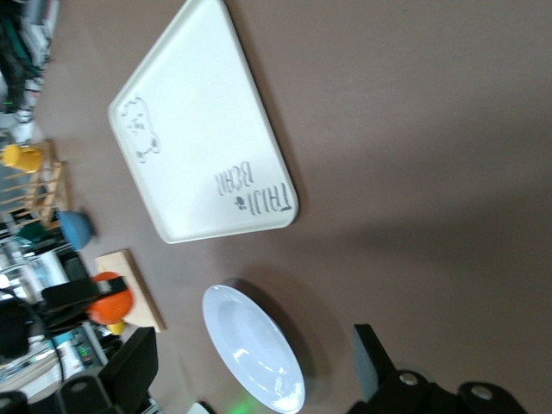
up or down in the cam view to aim at the plate seen at 252,345 Answer: Shift down.
does the gripper need to shift right to line up with the plate seen at 252,345
Answer yes or no. Answer: No.
